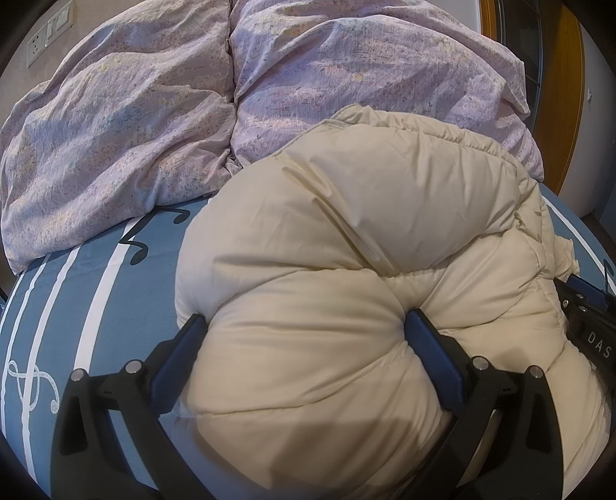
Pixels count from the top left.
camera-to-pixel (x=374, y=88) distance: 21.4 centimeters
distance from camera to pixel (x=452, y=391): 6.1 centimeters
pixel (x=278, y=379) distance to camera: 6.9 centimeters
